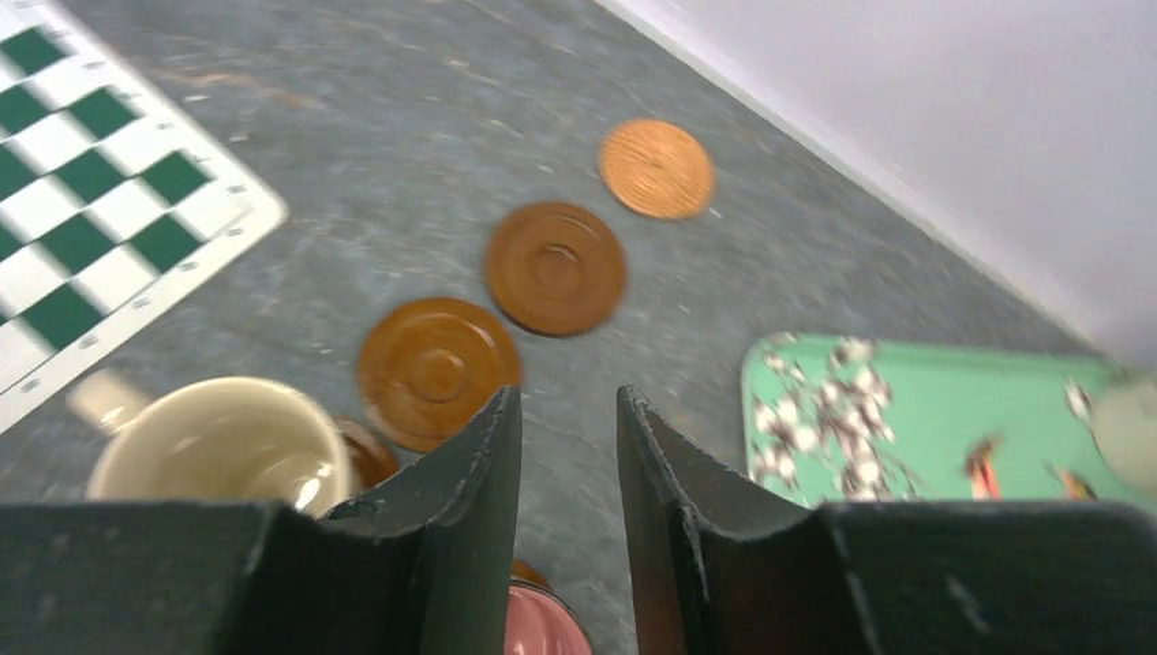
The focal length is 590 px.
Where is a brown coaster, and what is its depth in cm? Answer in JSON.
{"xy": [555, 262], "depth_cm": 45.1}
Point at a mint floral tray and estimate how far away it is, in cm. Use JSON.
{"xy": [882, 419], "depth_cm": 46.3}
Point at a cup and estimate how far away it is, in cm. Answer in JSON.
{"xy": [235, 440], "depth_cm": 28.3}
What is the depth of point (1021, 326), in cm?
53.0
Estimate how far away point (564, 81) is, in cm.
52.0
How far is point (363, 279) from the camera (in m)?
0.423
